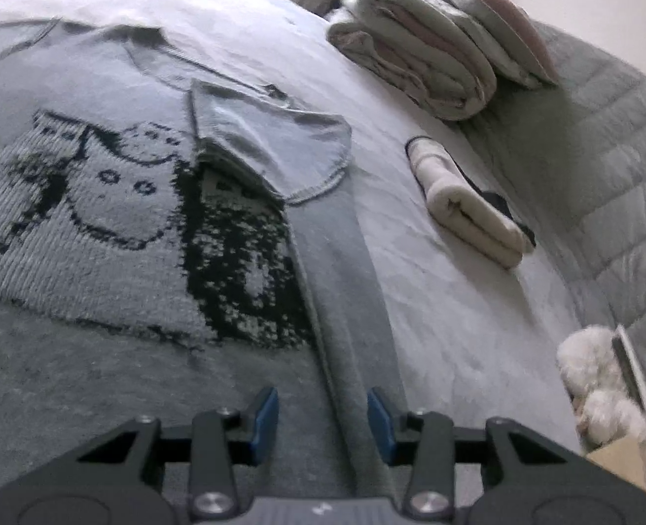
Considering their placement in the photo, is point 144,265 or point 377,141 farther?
point 377,141

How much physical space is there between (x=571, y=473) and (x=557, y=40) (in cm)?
146.3

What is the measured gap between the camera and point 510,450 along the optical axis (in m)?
0.069

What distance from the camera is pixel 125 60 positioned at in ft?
0.840

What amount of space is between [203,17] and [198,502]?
23.80 inches

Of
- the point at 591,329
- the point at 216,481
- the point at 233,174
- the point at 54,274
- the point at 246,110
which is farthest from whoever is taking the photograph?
the point at 591,329

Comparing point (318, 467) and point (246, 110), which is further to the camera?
point (246, 110)

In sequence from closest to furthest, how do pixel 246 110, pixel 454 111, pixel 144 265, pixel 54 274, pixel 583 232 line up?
pixel 54 274 < pixel 144 265 < pixel 246 110 < pixel 583 232 < pixel 454 111

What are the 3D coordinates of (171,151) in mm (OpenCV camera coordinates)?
(-95, -73, 213)

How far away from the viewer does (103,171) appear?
17.0cm

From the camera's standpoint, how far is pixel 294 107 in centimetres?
37.5

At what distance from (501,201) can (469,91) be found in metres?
0.568

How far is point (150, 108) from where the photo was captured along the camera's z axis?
23.1 centimetres

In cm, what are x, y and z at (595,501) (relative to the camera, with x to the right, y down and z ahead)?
(5.3, 4.3, 4.4)

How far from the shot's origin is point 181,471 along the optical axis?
10.8 centimetres

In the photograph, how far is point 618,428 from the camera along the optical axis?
1.048ft

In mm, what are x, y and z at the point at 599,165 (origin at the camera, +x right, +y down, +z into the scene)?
(673, -263, 693)

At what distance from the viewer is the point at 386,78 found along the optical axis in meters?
0.881

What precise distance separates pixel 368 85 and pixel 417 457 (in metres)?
0.751

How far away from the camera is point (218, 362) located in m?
0.146

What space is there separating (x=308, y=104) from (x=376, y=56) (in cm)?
57.0

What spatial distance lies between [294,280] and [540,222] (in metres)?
0.769

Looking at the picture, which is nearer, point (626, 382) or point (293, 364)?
point (293, 364)
